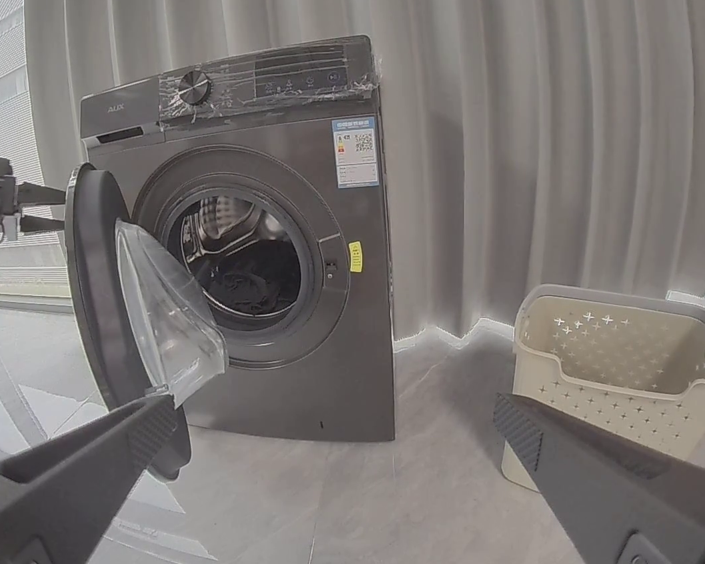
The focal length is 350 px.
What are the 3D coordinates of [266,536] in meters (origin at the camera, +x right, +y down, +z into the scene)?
(-0.158, 0.503, 0.597)

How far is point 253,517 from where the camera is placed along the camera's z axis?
2.085ft

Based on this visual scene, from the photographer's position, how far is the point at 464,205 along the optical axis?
0.94 metres

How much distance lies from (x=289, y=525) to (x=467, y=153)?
38.32 inches

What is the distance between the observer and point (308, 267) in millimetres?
617

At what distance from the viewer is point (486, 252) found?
1068 millimetres

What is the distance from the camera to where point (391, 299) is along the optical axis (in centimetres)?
63.2

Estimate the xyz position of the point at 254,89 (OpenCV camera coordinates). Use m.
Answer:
(-0.154, -0.300, 0.478)

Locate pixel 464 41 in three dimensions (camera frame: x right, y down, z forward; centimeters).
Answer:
(30.4, -61.7, 74.7)

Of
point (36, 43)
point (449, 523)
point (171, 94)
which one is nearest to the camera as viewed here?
point (171, 94)

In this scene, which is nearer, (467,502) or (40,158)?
(467,502)

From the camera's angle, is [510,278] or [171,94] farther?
[510,278]

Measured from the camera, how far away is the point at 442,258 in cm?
106.2

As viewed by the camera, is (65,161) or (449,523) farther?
(65,161)

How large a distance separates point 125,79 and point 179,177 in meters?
0.63

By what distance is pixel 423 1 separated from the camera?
73.9 centimetres

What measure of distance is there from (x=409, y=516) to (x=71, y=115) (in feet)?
5.09

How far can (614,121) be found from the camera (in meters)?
0.82

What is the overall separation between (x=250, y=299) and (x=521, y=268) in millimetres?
805

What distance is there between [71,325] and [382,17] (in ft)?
5.95

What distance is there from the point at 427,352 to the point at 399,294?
0.21 m

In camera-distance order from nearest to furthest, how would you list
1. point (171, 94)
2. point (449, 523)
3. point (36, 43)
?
point (171, 94) → point (449, 523) → point (36, 43)

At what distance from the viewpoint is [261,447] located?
810 mm
